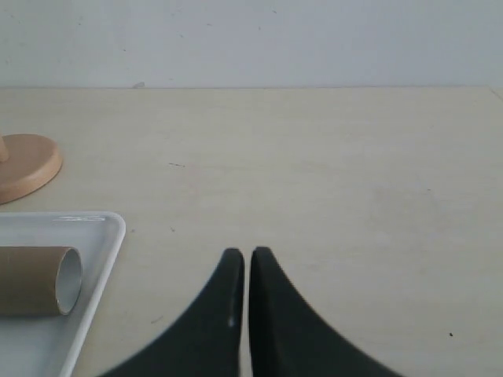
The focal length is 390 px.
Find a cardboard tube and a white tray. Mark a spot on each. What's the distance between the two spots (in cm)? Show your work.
Cardboard tube: pixel (41, 278), depth ~ 28.6 cm
White tray: pixel (41, 347), depth ~ 28.8 cm
Difference in the image plane ~ 5.2 cm
Depth difference = 28.8 - 28.6 = 0.2 cm
Distance = sqrt(difference in the image plane**2 + depth difference**2) = sqrt(5.2**2 + 0.2**2) = 5.2 cm
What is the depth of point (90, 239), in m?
0.38
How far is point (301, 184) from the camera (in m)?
0.45
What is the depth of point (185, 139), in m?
0.54
